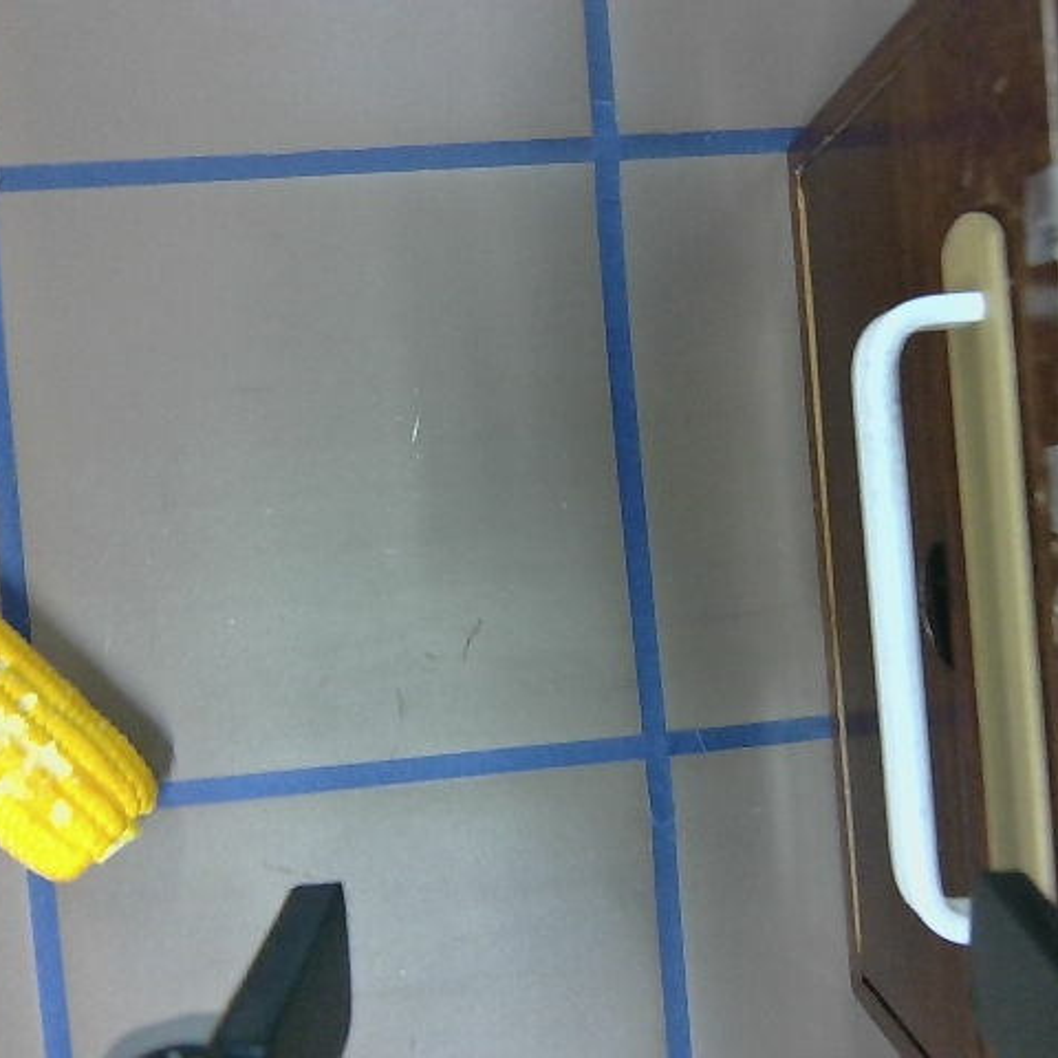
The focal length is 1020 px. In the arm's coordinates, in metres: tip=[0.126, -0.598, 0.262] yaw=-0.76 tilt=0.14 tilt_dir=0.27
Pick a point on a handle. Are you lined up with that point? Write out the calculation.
Handle: pixel (942, 913)
Where the gripper would land: (565, 678)
Offset right in the image ≈ 0.087 m
Offset up in the image ≈ -0.041 m
Image right, in the arm's axes = (cos(yaw), sin(yaw)) = (cos(-0.76), sin(-0.76)) = (0.725, -0.689)
Image up, in the arm's axes = (-sin(yaw), cos(yaw)) = (0.689, 0.725)
Move = offset right * image right + offset up * image up = 0.087 * (0.725, -0.689) + (-0.041) * (0.689, 0.725) = (0.035, -0.090) m
New position = tip + move = (0.126, -0.598) + (0.035, -0.090) = (0.161, -0.688) m
Length of the move = sqrt(0.035^2 + (-0.090)^2) = 0.097 m
Lined up (within 0.02 m)? 0.097 >= 0.02, so no
